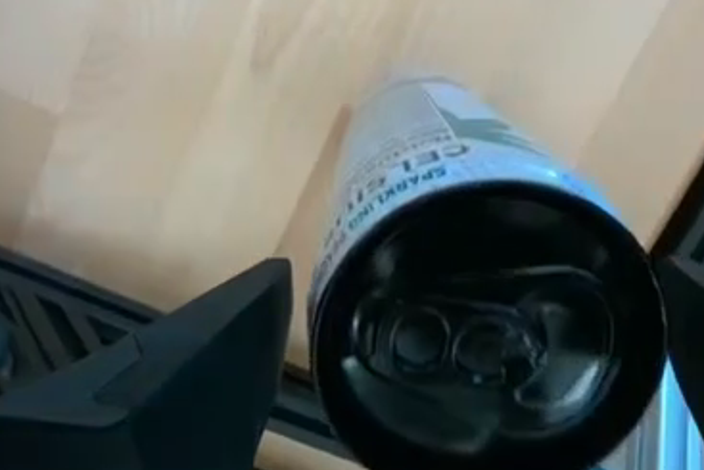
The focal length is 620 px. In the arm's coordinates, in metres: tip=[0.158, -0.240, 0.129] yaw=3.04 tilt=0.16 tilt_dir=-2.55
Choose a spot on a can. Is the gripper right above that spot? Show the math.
Can: at (490, 352)
Spot straight below the gripper: (469, 283)
Error right in the picture ~ 0.001 m
Error up in the picture ~ -0.006 m
Picture right, in the arm's axes = (cos(yaw), sin(yaw)) = (cos(3.04), sin(3.04)) = (-0.995, 0.101)
Picture up, in the arm's axes = (-sin(yaw), cos(yaw)) = (-0.101, -0.995)
Move = error right * picture right + error up * picture up = 0.001 * (-0.995, 0.101) + (-0.006) * (-0.101, -0.995) = (0.000, 0.006) m
Target = tip + move = (0.158, -0.240) + (0.000, 0.006) = (0.158, -0.234) m
Distance to move = sqrt(0.000**2 + 0.006**2) = 0.006 m
Lined up (within 0.02 m)? 0.006 < 0.02, so yes
